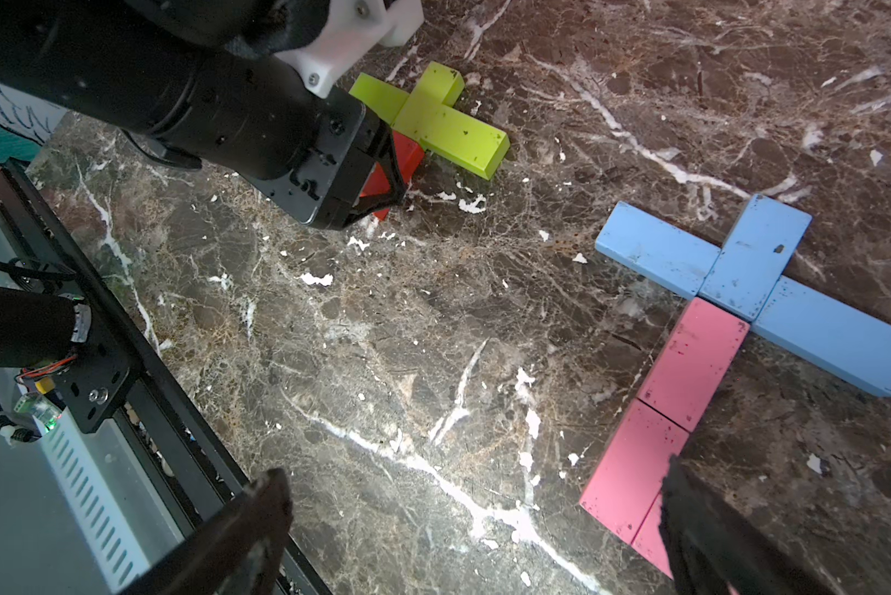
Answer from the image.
Query: What is the lateral distance, with direction, from the gripper tips to the pink block at column 687, row 372 in centimeters? Reply in plain English.
Result: I need to move sideways to line up with the pink block at column 687, row 372, and the move is 11.1cm to the right.
Query: left/right distance from the fingertips to the lime green block at column 384, row 97
[centimeters] Reply in plain English.
Result: Centering the tool tip on the lime green block at column 384, row 97 calls for a sideways translation of 7.4cm to the left.
Query: What lateral offset do the fingertips have to make up to be aligned with the red block at column 409, row 152 in centimeters? Reply in plain English.
Result: Relative to the jaws, the side-to-side position of the red block at column 409, row 152 is 5.0cm to the left.
Query: How far does the arm still need to advance before the fingertips are even with the red block at column 409, row 152 in centimeters? Reply in plain English.
Result: The along-axis distance from the fingertips to the red block at column 409, row 152 works out to 22.6cm.
